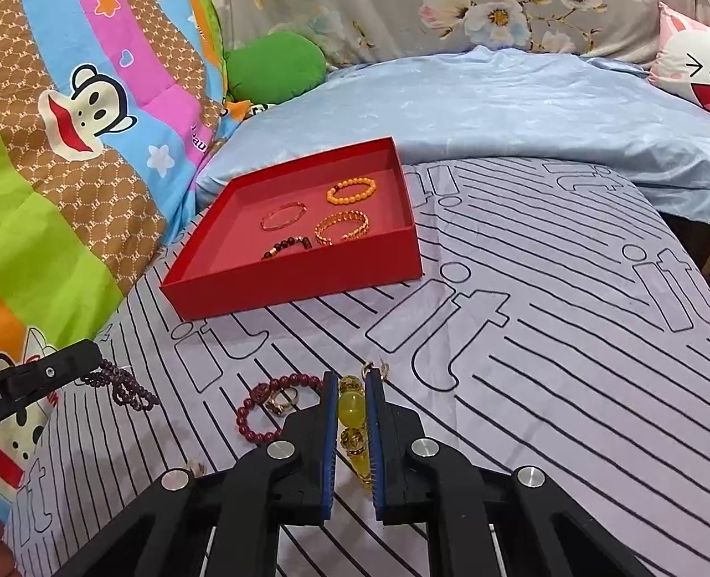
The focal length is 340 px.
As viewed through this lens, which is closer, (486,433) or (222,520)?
(222,520)

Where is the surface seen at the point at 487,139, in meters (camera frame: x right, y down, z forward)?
(0.179, -0.202, 0.411)

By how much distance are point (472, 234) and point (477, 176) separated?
0.12 metres

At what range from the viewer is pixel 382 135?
48.1 cm

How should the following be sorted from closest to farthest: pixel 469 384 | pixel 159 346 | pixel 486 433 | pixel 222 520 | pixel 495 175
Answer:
pixel 222 520 → pixel 486 433 → pixel 469 384 → pixel 159 346 → pixel 495 175

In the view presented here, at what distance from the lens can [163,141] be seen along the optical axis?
50.0cm

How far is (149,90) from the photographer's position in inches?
20.13

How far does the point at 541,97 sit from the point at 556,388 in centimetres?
58.7

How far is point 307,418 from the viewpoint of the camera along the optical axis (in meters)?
0.09

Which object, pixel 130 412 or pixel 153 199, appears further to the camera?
pixel 153 199

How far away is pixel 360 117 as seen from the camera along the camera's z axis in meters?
0.58

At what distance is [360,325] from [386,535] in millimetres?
154

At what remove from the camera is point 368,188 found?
16.85 inches

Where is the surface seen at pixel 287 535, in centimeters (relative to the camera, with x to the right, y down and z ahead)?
(-3.9, 14.1, 15.6)

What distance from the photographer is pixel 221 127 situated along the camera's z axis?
2.428ft

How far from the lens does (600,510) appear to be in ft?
0.38

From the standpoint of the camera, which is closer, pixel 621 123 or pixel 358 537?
pixel 358 537

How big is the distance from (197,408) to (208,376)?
31 millimetres

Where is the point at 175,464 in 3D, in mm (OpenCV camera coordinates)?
(-132, 129, 204)

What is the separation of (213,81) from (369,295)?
0.77 m

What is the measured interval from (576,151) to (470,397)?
38.5 centimetres

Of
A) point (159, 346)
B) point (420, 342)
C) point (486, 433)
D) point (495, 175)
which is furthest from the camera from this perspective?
point (495, 175)

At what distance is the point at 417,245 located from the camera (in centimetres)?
25.7
